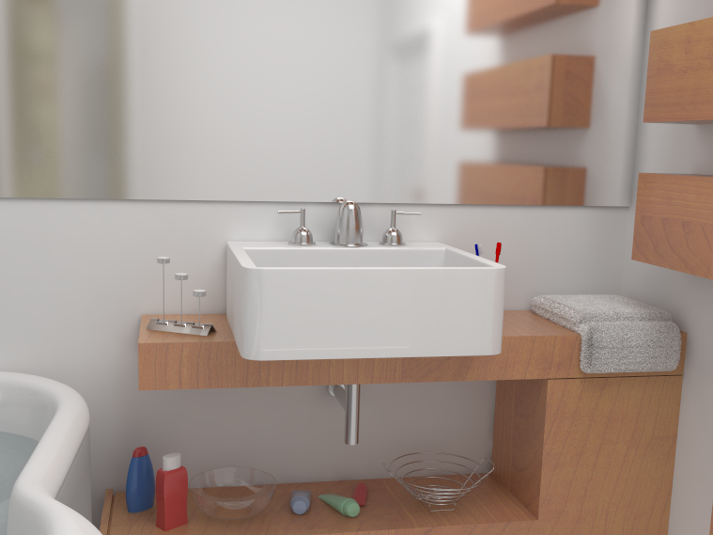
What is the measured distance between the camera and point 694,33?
6.93 feet

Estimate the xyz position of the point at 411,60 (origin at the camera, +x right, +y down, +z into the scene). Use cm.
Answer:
(16, -61, 247)

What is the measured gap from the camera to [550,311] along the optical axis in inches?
98.6

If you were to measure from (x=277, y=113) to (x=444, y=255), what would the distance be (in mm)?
635

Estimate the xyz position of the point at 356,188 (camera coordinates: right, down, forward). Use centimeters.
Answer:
(0, -23, 248)

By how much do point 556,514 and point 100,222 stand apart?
1.54 m

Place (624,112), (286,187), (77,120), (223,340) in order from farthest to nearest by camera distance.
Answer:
1. (624,112)
2. (286,187)
3. (77,120)
4. (223,340)

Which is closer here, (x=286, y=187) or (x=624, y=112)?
(x=286, y=187)

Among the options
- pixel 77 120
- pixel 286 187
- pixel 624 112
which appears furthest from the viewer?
pixel 624 112

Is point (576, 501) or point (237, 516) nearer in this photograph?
point (237, 516)

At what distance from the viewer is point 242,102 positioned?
2.37 metres

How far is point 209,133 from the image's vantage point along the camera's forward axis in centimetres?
237

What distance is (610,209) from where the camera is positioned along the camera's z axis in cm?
269

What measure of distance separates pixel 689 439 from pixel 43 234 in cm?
192

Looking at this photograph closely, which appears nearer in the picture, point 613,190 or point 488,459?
point 488,459

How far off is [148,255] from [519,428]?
1.21m

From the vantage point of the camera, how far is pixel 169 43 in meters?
2.31

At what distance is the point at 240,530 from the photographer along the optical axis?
2.24 m

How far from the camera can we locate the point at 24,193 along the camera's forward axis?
7.46 feet

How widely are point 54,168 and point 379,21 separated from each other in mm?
1016

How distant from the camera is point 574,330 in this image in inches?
93.2

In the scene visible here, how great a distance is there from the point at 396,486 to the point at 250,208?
3.18 ft

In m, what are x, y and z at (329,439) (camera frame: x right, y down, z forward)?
(-0.09, 0.54, 2.59)
